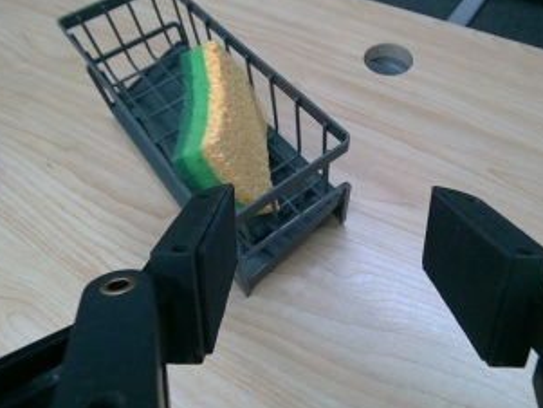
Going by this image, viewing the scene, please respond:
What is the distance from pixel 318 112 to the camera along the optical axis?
0.227 meters

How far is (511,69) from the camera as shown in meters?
0.362

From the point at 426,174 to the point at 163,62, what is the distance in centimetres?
24.8

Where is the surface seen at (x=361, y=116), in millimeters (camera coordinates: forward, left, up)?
(353, -83, 80)

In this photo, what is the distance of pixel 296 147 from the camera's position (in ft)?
1.125

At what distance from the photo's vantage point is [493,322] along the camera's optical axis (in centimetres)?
7.3

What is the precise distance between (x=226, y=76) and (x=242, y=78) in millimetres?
26

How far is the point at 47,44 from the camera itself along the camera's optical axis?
0.456m

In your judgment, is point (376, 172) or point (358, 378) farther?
point (376, 172)

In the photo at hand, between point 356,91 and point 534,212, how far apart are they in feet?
0.610

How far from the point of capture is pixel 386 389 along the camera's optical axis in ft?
0.783

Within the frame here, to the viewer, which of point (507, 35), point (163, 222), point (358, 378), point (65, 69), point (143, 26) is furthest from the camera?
point (507, 35)

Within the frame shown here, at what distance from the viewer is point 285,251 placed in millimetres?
272

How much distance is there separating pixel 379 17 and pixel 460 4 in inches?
47.41

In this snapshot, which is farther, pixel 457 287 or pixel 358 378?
pixel 358 378

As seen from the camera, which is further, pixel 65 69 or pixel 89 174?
pixel 65 69

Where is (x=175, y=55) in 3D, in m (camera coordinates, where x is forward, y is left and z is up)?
(0.354, 0.084, 0.133)

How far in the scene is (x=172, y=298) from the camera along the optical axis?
0.247 feet

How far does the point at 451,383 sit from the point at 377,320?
5.8 centimetres

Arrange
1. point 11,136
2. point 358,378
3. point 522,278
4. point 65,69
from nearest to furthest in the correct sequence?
point 522,278 → point 358,378 → point 11,136 → point 65,69

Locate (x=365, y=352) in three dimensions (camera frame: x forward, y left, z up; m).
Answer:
(0.251, -0.061, -0.097)

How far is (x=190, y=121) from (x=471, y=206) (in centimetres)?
16.4

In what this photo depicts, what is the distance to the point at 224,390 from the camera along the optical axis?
0.821 feet
